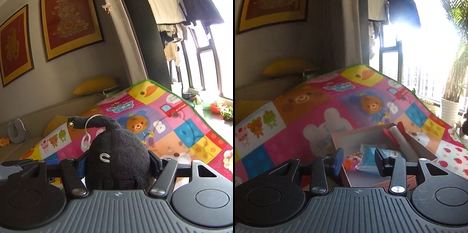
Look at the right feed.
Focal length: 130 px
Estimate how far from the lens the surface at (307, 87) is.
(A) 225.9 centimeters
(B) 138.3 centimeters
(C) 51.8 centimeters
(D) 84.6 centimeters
(C)
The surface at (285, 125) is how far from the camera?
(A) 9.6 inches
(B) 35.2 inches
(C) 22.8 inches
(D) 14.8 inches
(D)
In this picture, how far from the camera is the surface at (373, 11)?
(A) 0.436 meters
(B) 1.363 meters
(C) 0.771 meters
(B)
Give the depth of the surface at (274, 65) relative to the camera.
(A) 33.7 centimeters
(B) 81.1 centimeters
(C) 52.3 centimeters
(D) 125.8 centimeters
(B)
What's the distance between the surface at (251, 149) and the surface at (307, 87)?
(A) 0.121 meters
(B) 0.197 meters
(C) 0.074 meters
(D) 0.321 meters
(D)
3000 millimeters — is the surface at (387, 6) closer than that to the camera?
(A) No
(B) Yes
(B)
